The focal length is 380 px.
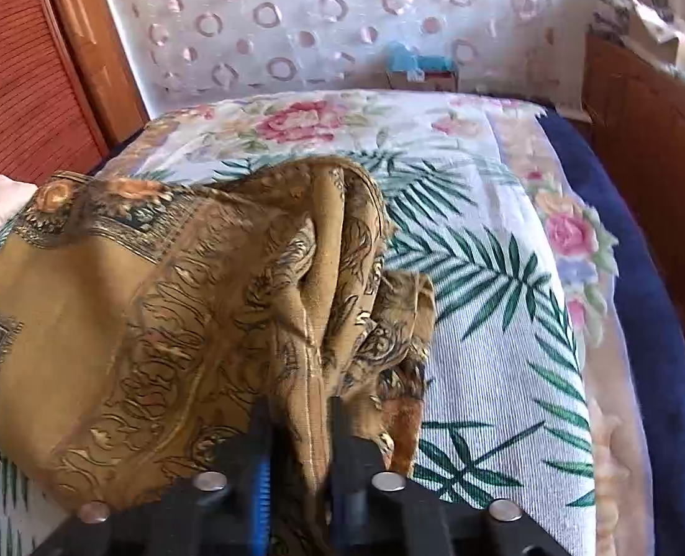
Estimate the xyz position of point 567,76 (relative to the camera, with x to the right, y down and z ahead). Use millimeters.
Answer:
(1123, -998, 1448)

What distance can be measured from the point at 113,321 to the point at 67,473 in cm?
6.8

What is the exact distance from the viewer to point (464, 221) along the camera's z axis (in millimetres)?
218

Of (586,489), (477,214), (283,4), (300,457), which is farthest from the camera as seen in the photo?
(283,4)

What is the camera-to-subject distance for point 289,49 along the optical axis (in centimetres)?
165.2

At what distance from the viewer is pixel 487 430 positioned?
131 mm

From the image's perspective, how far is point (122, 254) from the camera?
0.163m

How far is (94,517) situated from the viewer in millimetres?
52

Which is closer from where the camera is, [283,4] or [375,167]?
[375,167]

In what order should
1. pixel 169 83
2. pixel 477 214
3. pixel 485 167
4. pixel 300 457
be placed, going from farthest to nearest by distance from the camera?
pixel 169 83 > pixel 485 167 > pixel 477 214 > pixel 300 457

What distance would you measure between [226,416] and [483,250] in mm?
154

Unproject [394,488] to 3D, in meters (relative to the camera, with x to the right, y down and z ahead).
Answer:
(0.012, 0.043, 0.071)

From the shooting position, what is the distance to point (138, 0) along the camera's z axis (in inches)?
56.70

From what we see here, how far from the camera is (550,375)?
0.470 feet

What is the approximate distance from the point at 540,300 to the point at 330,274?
0.370ft

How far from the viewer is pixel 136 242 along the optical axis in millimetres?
169

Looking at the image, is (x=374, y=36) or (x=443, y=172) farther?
(x=374, y=36)

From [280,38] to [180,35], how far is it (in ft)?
1.815

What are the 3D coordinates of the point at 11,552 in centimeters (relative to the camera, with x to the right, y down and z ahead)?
(-14.7, 12.3, 8.9)

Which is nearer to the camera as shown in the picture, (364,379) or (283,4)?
(364,379)

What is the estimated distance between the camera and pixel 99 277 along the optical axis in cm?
15.3

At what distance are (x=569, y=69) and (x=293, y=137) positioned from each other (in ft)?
4.836

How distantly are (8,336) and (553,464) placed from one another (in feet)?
0.818
